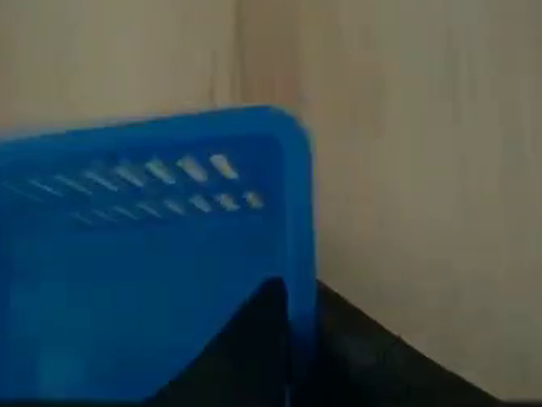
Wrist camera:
Q: how far pixel (217, 200) from pixel (143, 346)
(in m)
A: 0.053
Q: Give me the depth of pixel (217, 200). (in m)
A: 0.146
Q: Depth reading at pixel (472, 106), in m?
A: 0.158
Q: How far are pixel (472, 106) and pixel (76, 330) from each other, in m?
A: 0.141
Q: distance camera pixel (76, 330)
(in m)
A: 0.164
